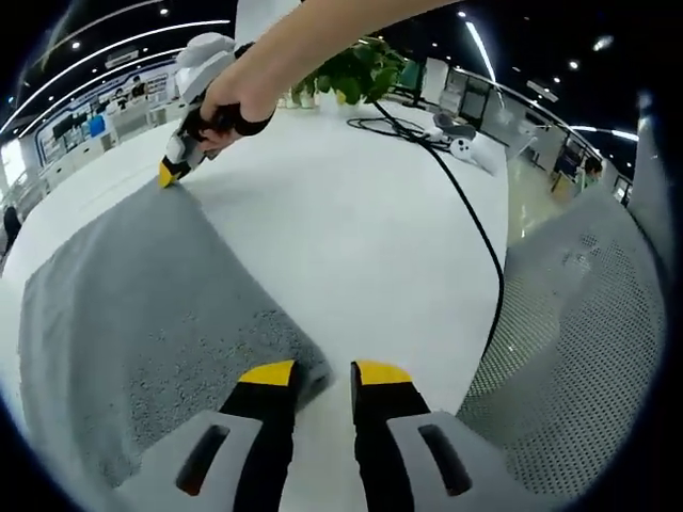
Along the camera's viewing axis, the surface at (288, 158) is 12.8in out.
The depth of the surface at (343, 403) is 4.3in.
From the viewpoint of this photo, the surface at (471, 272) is 7.6in away.
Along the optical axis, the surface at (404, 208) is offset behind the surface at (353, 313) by 4.0in.
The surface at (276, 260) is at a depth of 7.0in.
